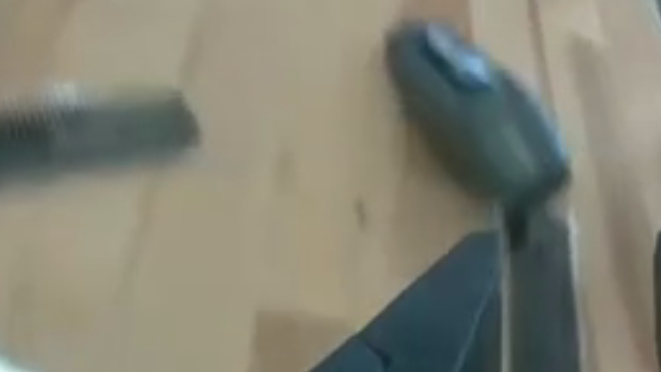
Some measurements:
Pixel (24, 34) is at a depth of 34 centimeters.
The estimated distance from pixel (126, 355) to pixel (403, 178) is 13 centimeters.
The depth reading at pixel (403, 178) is 35 centimeters.
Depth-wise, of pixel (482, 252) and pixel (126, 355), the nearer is pixel (482, 252).
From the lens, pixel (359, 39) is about 40 centimeters away.
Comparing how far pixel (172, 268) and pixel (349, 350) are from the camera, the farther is pixel (172, 268).
